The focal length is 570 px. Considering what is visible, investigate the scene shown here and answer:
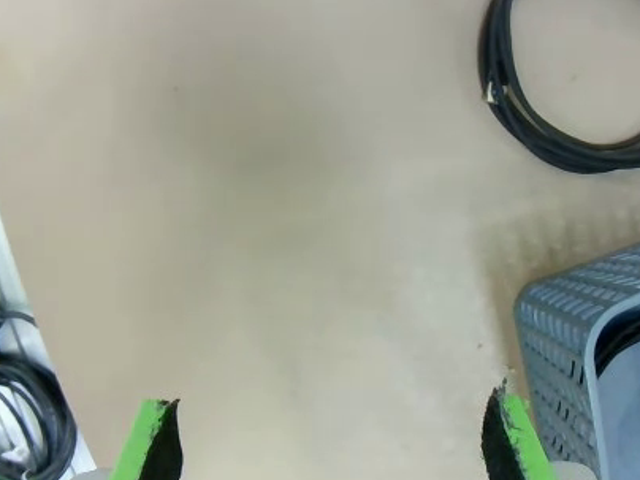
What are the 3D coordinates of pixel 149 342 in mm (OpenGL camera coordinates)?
(-110, -66, -355)

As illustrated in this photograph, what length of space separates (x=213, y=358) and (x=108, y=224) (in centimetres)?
10.9

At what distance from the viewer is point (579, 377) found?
247 millimetres

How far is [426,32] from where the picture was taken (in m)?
0.342

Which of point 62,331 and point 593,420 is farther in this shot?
point 62,331

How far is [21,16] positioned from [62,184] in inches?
4.88

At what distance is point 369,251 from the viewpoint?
1.157 ft

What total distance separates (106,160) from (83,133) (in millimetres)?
25

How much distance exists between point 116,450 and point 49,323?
0.098 m

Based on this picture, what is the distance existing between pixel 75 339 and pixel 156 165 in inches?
5.06

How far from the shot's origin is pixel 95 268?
351 millimetres

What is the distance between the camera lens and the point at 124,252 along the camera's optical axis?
0.351 meters

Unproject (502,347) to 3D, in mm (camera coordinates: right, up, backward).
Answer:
(120, -71, -359)

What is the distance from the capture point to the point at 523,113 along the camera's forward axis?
337 millimetres

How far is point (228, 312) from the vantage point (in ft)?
1.163

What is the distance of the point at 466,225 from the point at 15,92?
31.2cm

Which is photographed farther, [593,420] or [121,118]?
[121,118]

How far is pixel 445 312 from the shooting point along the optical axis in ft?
1.169

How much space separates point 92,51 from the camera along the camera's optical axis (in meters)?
0.340

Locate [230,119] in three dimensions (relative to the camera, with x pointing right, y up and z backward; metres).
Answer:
(-0.055, 0.074, -0.345)
